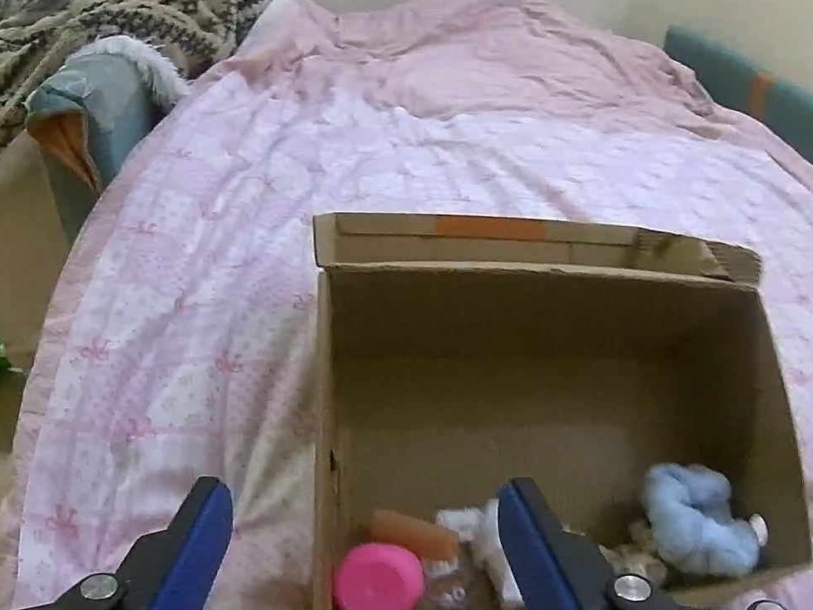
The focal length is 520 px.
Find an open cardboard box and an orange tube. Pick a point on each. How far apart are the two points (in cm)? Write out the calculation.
Open cardboard box: pixel (547, 315), depth ≈ 30.2 cm
Orange tube: pixel (411, 529), depth ≈ 27.6 cm
Offset across the image ≈ 14.9 cm
Depth offset = 30.2 - 27.6 = 2.6 cm
Distance = √(offset across the image² + depth offset²) = √(14.9² + 2.6²) = 15.1 cm
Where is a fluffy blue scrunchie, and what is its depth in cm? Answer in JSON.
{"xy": [695, 523], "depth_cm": 24.1}
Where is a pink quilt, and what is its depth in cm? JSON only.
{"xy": [453, 164], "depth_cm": 70.6}
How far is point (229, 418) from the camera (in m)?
0.362
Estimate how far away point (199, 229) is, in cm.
48.1
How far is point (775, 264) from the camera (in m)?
0.553
